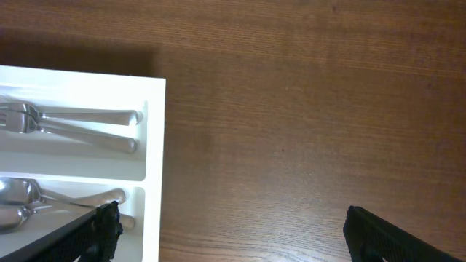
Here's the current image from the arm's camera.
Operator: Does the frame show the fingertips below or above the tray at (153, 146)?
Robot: Below.
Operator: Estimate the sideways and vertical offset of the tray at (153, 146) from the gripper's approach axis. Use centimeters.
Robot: 8.7 centimeters left; 5.5 centimeters down.
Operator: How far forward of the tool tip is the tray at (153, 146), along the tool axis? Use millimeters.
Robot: 160 millimeters.
